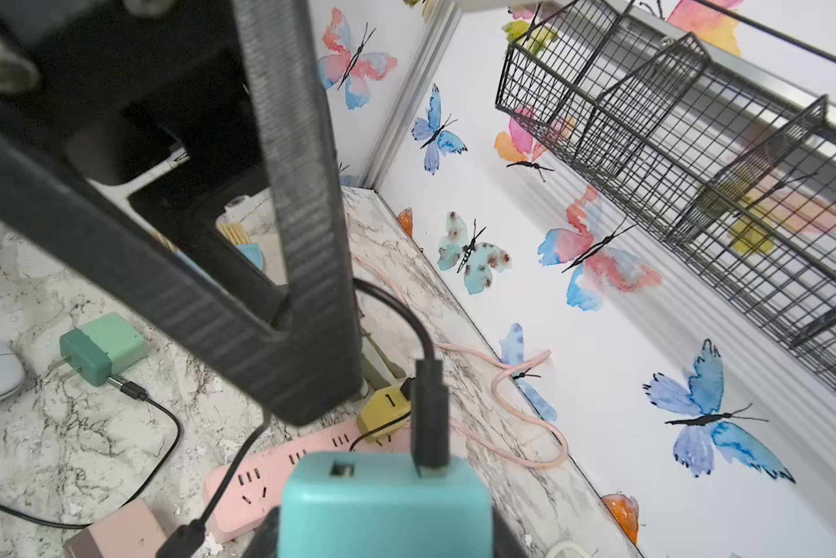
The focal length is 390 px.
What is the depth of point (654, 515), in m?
0.473
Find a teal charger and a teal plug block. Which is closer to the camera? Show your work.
Teal charger: at (387, 540), depth ≈ 7.4 cm
Teal plug block: at (102, 347), depth ≈ 31.1 cm
Compare the depths: 7.4 < 31.1
Answer: teal charger
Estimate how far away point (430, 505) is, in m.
0.074
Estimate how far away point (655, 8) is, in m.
0.438
